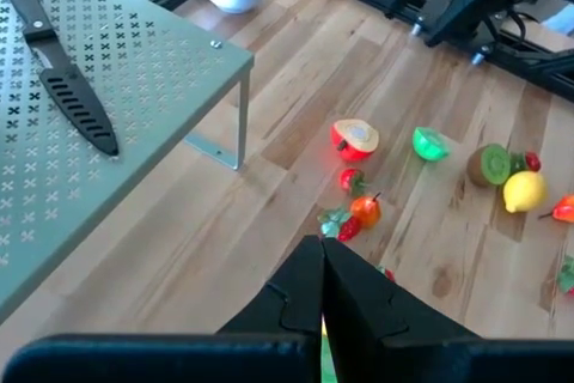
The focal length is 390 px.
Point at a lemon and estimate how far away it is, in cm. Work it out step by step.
Pixel: (525, 184)
Endpoints: (524, 171), (524, 211)
Apparent span = 211 - 171 = 40 px
Physical span: about 4.4 cm
Depth = focal length * physical span / apparent span = 390 * 4.4 / 40 = 42.9 cm
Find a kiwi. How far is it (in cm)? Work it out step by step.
Pixel: (488, 166)
Endpoints: (466, 167), (510, 162)
Apparent span = sqrt((510 - 466)^2 + (167 - 162)^2) = 44 px
Physical span: about 4.9 cm
Depth = focal length * physical span / apparent span = 390 * 4.9 / 44 = 43.4 cm
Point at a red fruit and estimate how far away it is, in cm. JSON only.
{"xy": [353, 225], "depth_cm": 38.6}
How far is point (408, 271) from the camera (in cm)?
39.2
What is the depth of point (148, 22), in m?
0.302
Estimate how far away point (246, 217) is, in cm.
39.5
